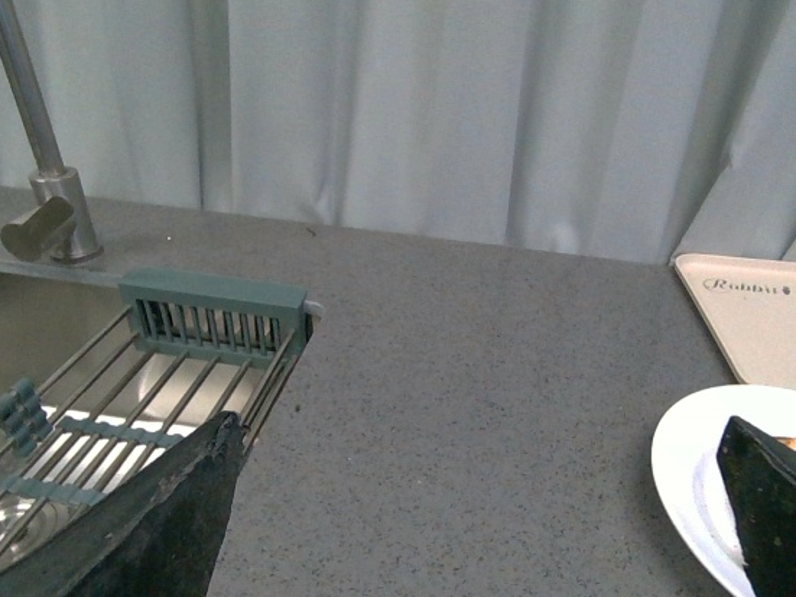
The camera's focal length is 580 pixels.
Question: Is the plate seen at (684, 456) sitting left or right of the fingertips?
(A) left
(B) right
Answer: B

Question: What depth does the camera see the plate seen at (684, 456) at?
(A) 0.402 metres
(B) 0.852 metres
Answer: A

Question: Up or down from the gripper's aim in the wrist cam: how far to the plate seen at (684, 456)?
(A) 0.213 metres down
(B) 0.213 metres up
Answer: A

